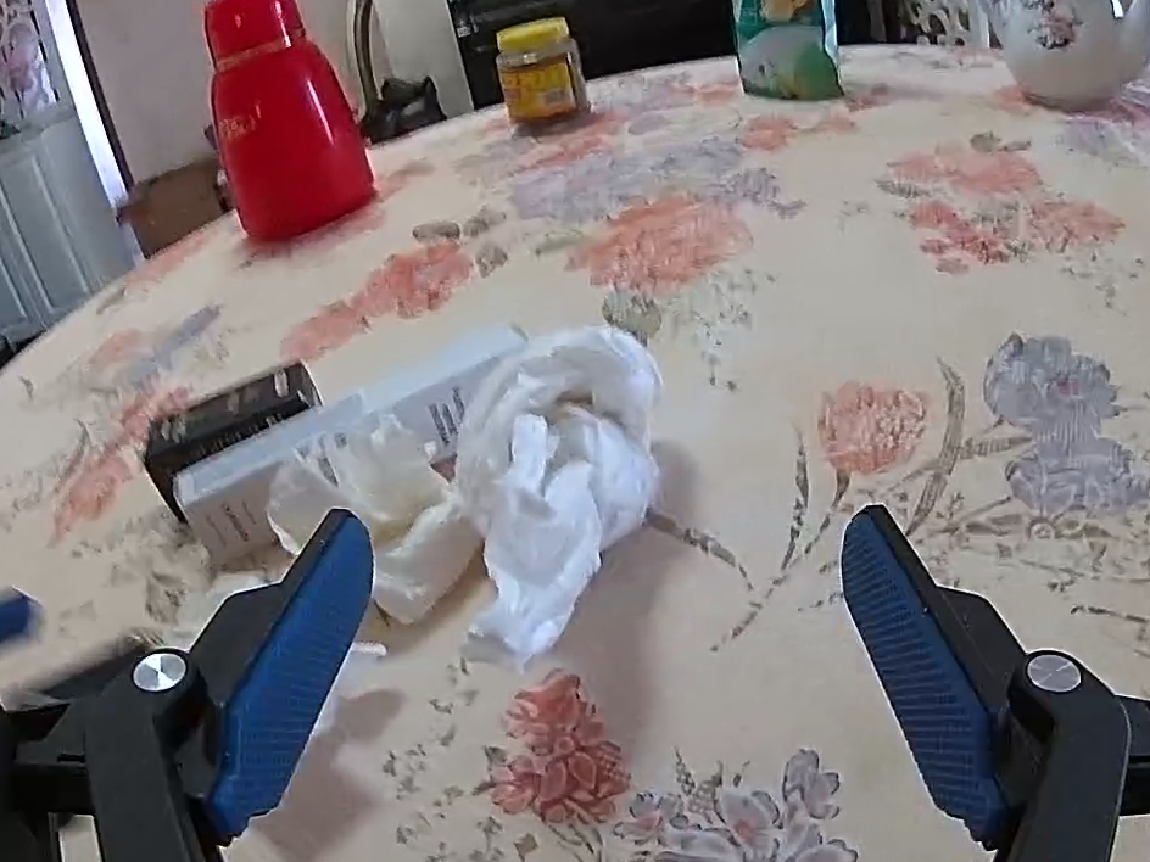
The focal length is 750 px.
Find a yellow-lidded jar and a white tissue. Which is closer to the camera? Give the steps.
Yellow-lidded jar: pixel (539, 62), depth ≈ 72.8 cm
White tissue: pixel (552, 463), depth ≈ 20.7 cm
Compare the depths: 20.7 < 72.8
Closer: white tissue
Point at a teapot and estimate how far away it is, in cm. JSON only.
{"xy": [1073, 45], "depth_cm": 51.3}
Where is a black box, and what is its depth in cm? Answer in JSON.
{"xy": [247, 408], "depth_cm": 30.1}
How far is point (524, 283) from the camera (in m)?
0.447
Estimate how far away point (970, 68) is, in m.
0.709
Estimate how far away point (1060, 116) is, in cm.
53.9
